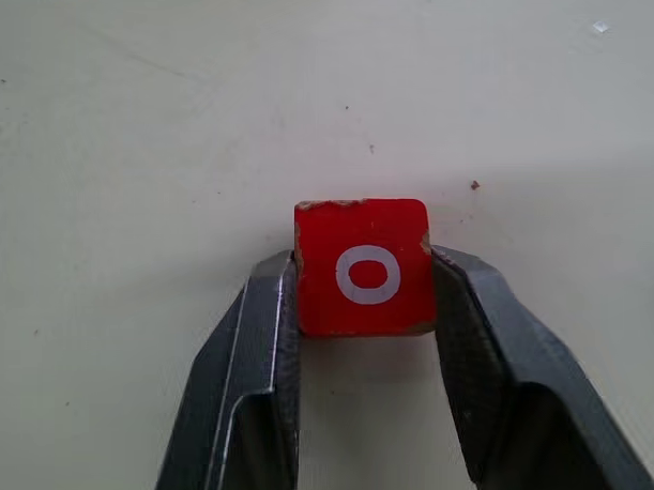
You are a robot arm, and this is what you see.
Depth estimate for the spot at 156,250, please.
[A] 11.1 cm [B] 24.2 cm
A
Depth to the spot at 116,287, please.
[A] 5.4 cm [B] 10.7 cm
B
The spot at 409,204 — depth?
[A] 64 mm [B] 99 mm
B
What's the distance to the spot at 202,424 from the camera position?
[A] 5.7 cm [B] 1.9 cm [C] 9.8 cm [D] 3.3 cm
A
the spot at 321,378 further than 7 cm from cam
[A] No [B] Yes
B
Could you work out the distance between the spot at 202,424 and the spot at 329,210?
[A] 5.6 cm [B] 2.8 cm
A
